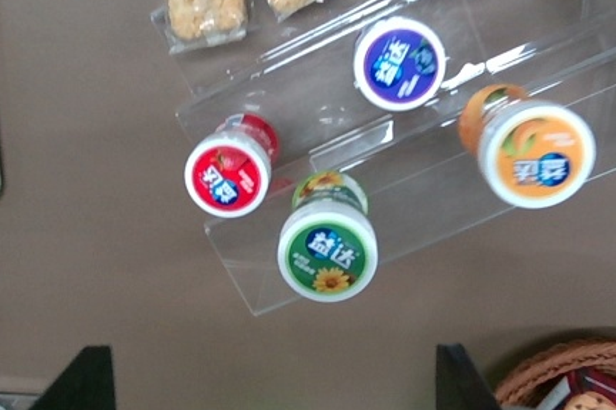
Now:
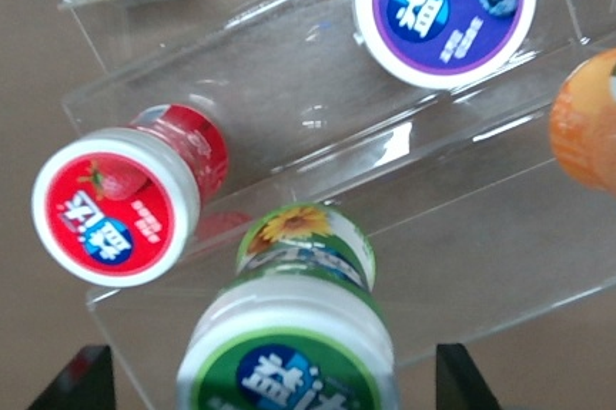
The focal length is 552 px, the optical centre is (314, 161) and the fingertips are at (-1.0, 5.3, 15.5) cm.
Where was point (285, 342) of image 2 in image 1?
[326, 226]
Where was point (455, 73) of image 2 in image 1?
[405, 102]
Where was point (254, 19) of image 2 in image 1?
[293, 61]
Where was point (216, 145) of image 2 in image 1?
[272, 138]
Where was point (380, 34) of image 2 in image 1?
[367, 83]
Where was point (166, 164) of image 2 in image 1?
[255, 150]
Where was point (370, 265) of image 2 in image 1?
[364, 202]
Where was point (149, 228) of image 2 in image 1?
[247, 185]
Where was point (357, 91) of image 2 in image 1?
[355, 104]
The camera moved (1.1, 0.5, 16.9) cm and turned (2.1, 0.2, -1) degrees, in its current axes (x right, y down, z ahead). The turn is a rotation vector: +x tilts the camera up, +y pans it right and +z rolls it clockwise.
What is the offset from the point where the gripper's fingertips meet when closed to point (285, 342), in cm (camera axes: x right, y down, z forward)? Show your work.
Match in image 1: (326, 226)
Lens distortion: small
Without the rotation = (326, 226) rotated by (-2.1, -0.2, 1) degrees = (323, 247)
Parallax in y = 247 - 342 = -95 px
Pixels from centre = 247 - 161 = 86 px
Depth = (focal length * move down - pixels from centre * move ahead) / parallax = (552 * 0.5 - 86 * 16.9) / (-95) = (276 - 1453.4) / (-95) = -1177.4 / (-95) = 12.4 cm
Right of the camera = (x - centre x) * depth / focal length = (285 - 314) * 12.4 / 552 = -0.7 cm
Down from the camera = (y - centre y) * depth / focal length = (342 - 161) * 12.4 / 552 = 4.1 cm
Offset = (right, down, depth) - fingertips = (-0.7, 4.1, 12.4) - (-1.0, 5.3, 15.5) = (0.3, -1.2, -3.1) cm
Between the fingers? maybe
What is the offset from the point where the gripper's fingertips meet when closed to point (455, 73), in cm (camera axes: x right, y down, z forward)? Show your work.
Match in image 1: (405, 102)
Lens distortion: small
Without the rotation = (405, 102) rotated by (-2.1, -0.2, 1) degrees = (404, 124)
Parallax in x = 404 - 455 = -51 px
Pixels from centre = 404 - 314 = 90 px
Depth = (focal length * move right - pixels from centre * move ahead) / parallax = (552 * 1.1 - 90 * 16.9) / (-51) = (607.2 - 1521) / (-51) = -913.8 / (-51) = 17.9 cm
Right of the camera = (x - centre x) * depth / focal length = (455 - 314) * 17.9 / 552 = 4.6 cm
Down from the camera = (y - centre y) * depth / focal length = (73 - 161) * 17.9 / 552 = -2.9 cm
Offset = (right, down, depth) - fingertips = (4.6, -2.9, 17.9) - (-1.0, 5.3, 15.5) = (5.6, -8.2, 2.4) cm
Between the fingers? no
